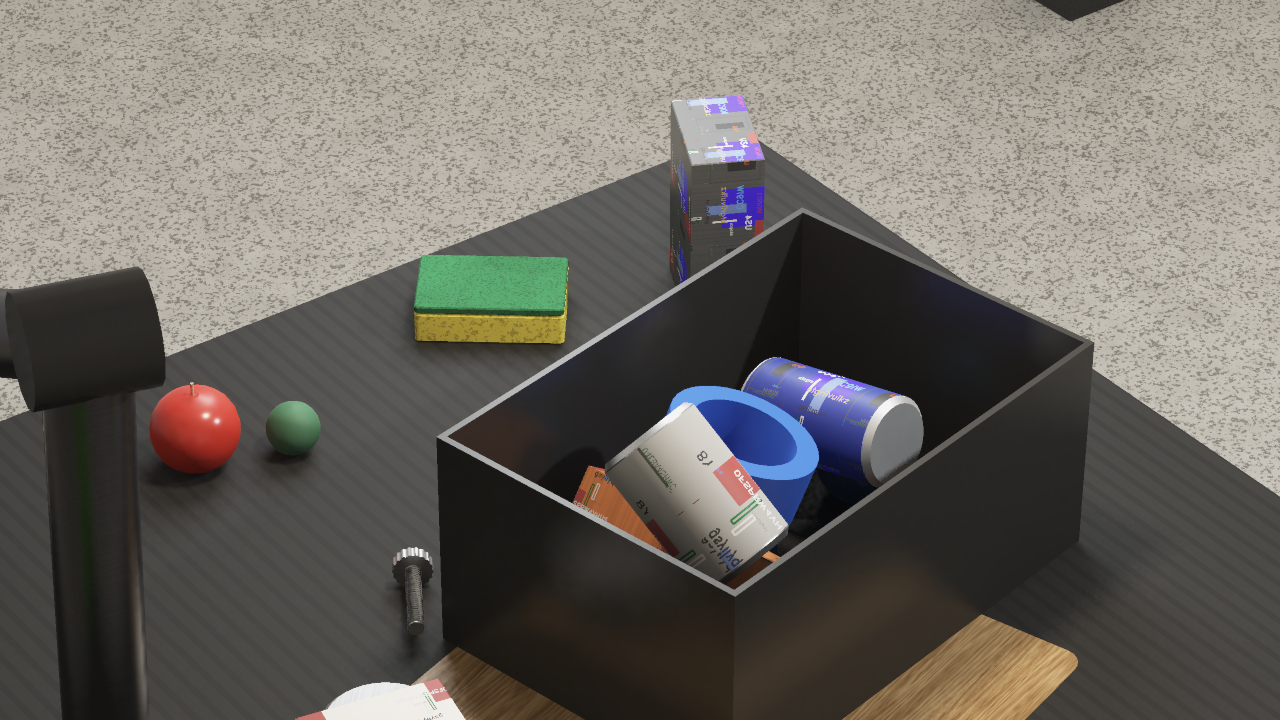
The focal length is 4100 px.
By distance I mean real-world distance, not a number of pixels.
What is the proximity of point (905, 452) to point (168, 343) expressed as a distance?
195.5 cm

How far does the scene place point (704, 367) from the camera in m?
2.93

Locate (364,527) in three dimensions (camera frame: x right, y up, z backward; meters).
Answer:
(-0.196, -0.119, -2.923)

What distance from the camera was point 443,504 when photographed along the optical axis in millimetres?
2748

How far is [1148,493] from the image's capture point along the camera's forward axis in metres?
2.96

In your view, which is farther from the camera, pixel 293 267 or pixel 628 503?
pixel 293 267

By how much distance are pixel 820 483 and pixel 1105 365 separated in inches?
67.50

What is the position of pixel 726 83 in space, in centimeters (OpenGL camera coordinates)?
(10.8, 34.6, -513.9)

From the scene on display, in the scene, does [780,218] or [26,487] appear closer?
[26,487]

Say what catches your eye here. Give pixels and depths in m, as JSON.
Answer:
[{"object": "sponge", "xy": [491, 299], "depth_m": 3.106}]

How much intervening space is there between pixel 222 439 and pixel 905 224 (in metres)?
2.03

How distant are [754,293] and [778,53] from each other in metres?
2.29

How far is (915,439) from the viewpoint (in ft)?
9.35

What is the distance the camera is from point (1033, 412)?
2.79m

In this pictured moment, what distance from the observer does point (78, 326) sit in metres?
2.13

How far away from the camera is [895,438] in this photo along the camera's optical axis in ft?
9.29

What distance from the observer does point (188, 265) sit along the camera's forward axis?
479.3 centimetres

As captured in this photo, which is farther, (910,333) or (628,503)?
(910,333)
